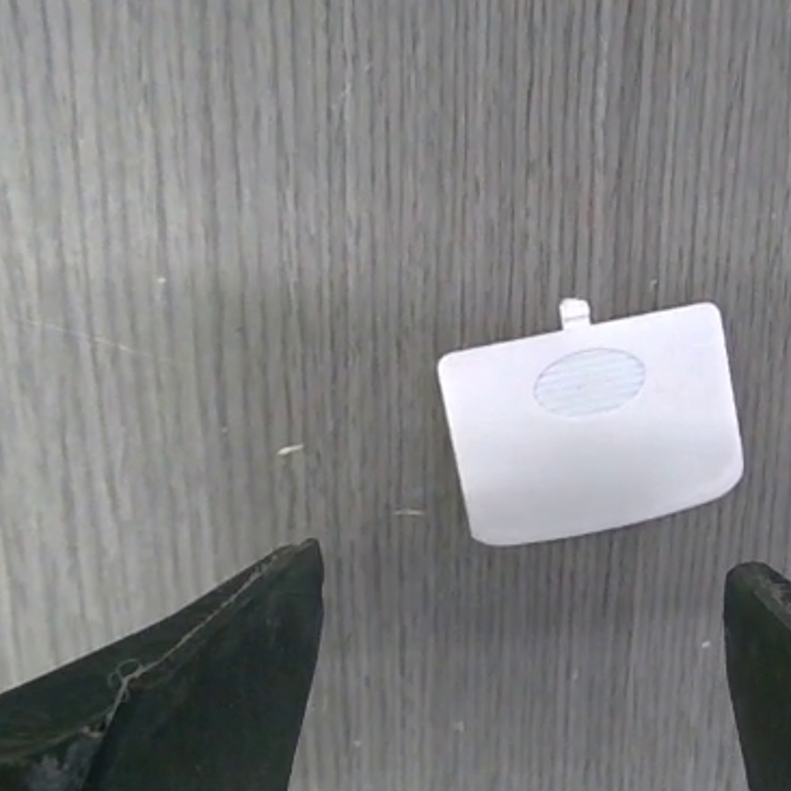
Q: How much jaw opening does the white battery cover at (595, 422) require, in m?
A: Around 0.049 metres across.
